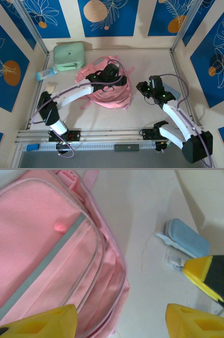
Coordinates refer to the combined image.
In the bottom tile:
<question>Along the gripper's pointing direction, how far is the fingertip plane from the blue case @ 187,239? Measure in millimeters.</question>
<answer>About 342 mm.</answer>
<question>For alignment with the blue case @ 187,239, would you move the gripper left or right?</question>
<answer>Right.</answer>
